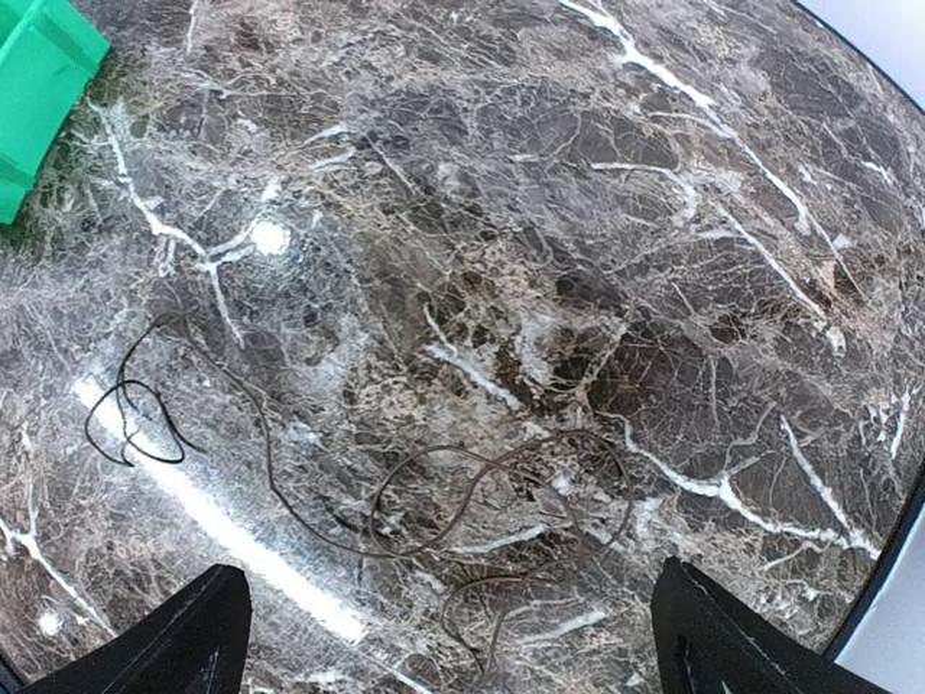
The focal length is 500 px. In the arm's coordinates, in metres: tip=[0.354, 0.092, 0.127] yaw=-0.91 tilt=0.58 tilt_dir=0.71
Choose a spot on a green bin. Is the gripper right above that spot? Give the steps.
Green bin: pixel (59, 57)
Going straight down, the gripper lands at: (460, 501)
Error right in the picture: about -0.254 m
Error up in the picture: about 0.255 m
Picture right, in the arm's axes = (cos(yaw), sin(yaw)) = (cos(-0.91), sin(-0.91)) = (0.614, -0.790)
Picture up, in the arm's axes = (-sin(yaw), cos(yaw)) = (0.790, 0.614)
Move = error right * picture right + error up * picture up = -0.254 * (0.614, -0.790) + 0.255 * (0.790, 0.614) = (0.045, 0.357) m
Goal = tip + move = (0.354, 0.092) + (0.045, 0.357) = (0.399, 0.449) m
Length of the move = sqrt(0.045^2 + 0.357^2) = 0.360 m
Lined up (within 0.02 m)? 0.360 >= 0.02, so no
